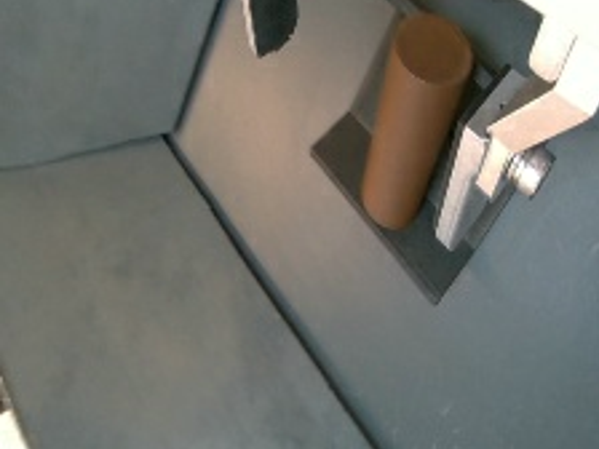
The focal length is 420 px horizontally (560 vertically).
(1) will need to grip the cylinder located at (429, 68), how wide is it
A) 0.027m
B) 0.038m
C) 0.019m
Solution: B
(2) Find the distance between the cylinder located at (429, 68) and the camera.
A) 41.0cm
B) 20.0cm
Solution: B
